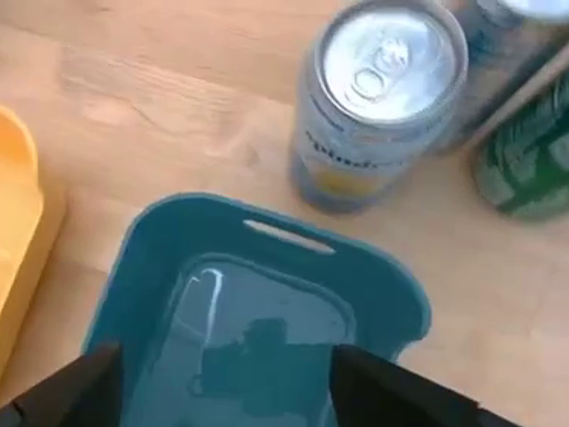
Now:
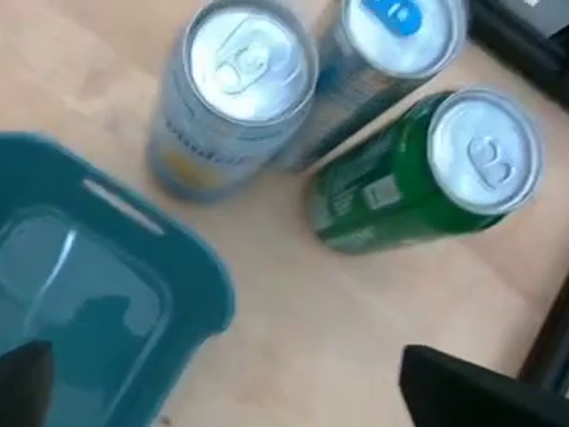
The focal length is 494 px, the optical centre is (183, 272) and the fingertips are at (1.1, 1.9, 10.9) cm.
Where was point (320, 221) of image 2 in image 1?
[498, 193]
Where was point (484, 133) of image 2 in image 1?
out of view
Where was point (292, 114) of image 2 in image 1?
[449, 99]
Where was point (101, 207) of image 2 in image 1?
[267, 242]
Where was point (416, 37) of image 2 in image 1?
out of view
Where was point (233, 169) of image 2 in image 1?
[392, 170]
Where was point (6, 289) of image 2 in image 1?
[197, 338]
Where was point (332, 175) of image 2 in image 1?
[502, 142]
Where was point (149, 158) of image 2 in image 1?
[296, 181]
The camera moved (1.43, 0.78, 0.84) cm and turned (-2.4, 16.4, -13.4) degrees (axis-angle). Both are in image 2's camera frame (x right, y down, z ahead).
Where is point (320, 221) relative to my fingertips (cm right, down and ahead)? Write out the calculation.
Same point in image 1: (498, 193)
Lens distortion: small, but the shift is too small to rely on once the turn is undone
Estimated depth ≈ 29.7 cm
Right of the camera = (x - centre x) · depth / focal length = (320 - 183) · 29.7 / 494 = 8.2 cm
Down from the camera = (y - centre y) · depth / focal length = (221 - 272) · 29.7 / 494 = -3.1 cm
Offset = (right, down, depth) - fingertips = (8.2, -3.1, 29.7) - (1.1, 1.9, 10.9) = (7.1, -5.0, 18.8) cm
Between the fingers? no
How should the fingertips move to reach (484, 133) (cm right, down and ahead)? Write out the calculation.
Same point in image 1: out of view, so can't triangulate
Estimated depth ≈ 20.1 cm
Right of the camera ≈ 12.4 cm
Down from the camera ≈ -5.7 cm
Offset = (right, down, depth) - fingertips = (12.4, -5.7, 20.1) - (1.1, 1.9, 10.9) = (11.3, -7.6, 9.2) cm
Between the fingers? no
